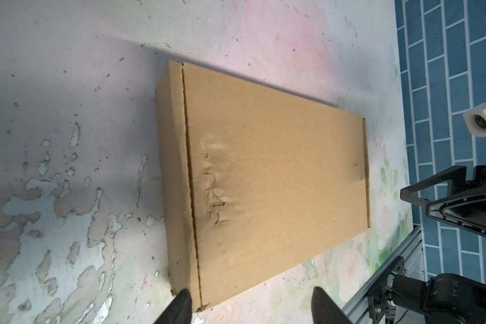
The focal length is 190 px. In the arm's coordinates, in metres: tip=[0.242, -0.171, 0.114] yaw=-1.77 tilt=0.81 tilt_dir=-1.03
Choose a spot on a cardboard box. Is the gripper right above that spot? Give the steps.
Cardboard box: at (264, 153)
Spot straight below the gripper: (201, 266)
Error right in the picture ≈ 0.057 m
Error up in the picture ≈ 0.080 m
Picture right, in the arm's axes = (cos(yaw), sin(yaw)) = (cos(-1.77), sin(-1.77)) = (-0.198, -0.980)
Picture up, in the arm's axes = (-sin(yaw), cos(yaw)) = (0.980, -0.198)
Move = error right * picture right + error up * picture up = 0.057 * (-0.198, -0.980) + 0.080 * (0.980, -0.198) = (0.067, -0.072) m
New position = tip + move = (0.242, -0.171) + (0.067, -0.072) = (0.309, -0.243) m
Length of the move = sqrt(0.067^2 + (-0.072)^2) = 0.098 m
Lined up (within 0.02 m)? 0.098 >= 0.02, so no
